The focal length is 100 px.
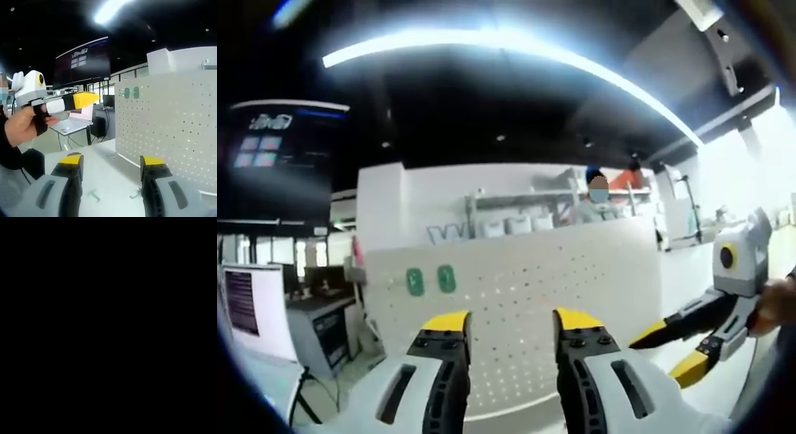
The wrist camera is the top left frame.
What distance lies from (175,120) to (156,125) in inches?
2.79

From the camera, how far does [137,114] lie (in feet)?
1.147

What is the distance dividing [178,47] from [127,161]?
3.073 m

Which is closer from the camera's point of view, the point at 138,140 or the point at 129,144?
the point at 138,140

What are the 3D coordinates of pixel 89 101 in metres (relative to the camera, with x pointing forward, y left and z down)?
(0.171, 0.035, -0.014)

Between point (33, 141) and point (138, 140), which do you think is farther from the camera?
point (33, 141)

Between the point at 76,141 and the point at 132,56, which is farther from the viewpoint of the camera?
the point at 132,56

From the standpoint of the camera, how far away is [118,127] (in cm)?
45.6

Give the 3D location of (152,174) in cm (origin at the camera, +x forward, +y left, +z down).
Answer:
(6.2, -3.8, 5.7)

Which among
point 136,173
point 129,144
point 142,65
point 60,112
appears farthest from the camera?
point 142,65

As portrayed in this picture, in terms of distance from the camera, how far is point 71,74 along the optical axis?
704 mm

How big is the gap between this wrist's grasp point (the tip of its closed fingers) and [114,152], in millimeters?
417

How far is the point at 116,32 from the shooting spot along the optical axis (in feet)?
6.116

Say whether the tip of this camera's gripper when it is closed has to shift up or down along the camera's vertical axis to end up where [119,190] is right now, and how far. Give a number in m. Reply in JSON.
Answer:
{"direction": "down", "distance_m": 0.212}

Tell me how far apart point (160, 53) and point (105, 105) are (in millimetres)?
2383

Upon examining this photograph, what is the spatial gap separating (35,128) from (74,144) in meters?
2.329

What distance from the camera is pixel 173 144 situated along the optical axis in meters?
0.231

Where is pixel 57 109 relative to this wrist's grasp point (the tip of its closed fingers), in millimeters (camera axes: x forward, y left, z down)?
(22, 101, -58)

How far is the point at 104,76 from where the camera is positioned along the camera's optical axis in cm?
59.4

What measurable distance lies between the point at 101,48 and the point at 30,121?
644 mm

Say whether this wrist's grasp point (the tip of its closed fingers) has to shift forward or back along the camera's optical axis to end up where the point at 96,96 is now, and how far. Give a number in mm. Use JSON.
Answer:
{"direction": "forward", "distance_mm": 52}

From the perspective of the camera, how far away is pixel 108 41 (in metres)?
0.572

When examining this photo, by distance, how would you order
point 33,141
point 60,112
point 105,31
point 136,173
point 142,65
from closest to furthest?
point 60,112, point 136,173, point 105,31, point 33,141, point 142,65

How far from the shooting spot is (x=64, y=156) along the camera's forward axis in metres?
0.436

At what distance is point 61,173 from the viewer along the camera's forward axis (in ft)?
0.205

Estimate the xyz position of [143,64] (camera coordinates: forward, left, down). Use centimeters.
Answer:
(346.1, -141.1, -182.5)

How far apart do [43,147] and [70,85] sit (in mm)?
2178
